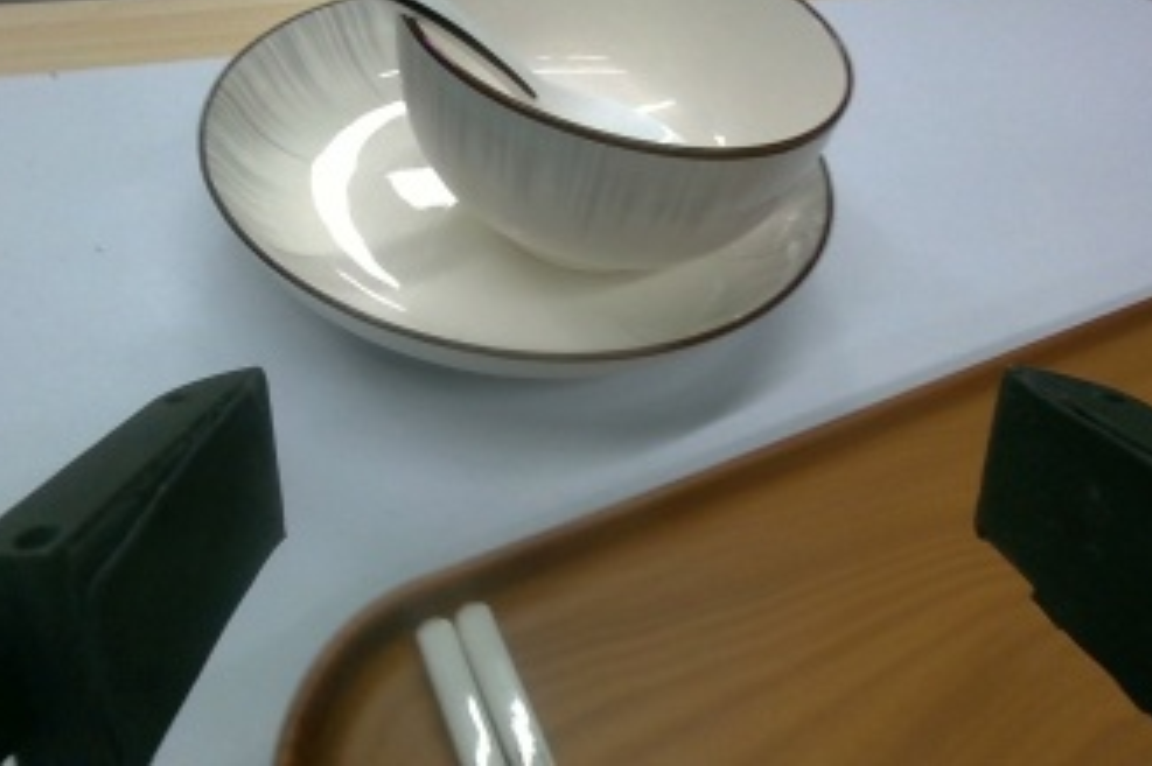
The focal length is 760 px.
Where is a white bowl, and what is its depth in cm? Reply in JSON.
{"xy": [646, 19], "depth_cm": 22.9}
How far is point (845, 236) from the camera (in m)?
0.262
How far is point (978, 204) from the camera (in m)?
0.288
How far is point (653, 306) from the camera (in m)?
0.216
